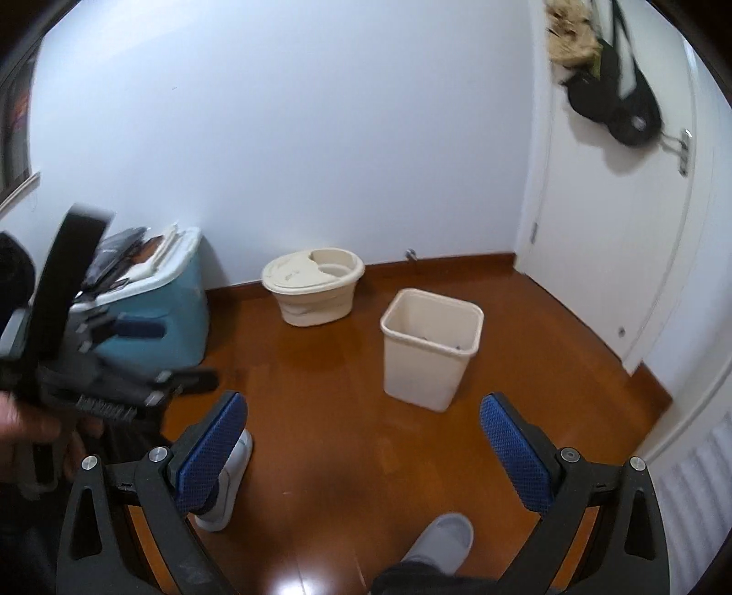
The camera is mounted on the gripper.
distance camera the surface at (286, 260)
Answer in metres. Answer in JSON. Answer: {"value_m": 1.077}
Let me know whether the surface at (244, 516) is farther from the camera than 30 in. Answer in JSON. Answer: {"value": false}
